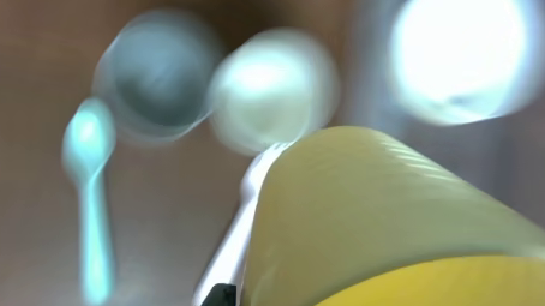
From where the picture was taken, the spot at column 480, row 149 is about 42 centimetres away.
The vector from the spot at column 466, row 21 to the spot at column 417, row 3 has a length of 4 centimetres.
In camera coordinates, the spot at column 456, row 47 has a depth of 35 centimetres.
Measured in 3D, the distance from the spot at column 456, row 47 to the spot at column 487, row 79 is 4 centimetres.
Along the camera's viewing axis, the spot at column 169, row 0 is 33 centimetres out.
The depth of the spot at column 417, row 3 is 36 centimetres.
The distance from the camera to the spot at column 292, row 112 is 29 centimetres.
